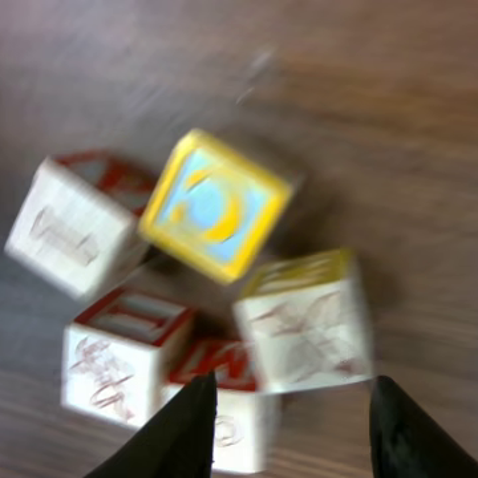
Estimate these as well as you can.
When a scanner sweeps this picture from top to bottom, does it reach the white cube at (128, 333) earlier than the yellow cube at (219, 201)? no
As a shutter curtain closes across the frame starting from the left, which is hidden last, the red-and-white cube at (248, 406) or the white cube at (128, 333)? the red-and-white cube
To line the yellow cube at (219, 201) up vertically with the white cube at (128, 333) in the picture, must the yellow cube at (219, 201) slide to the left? yes
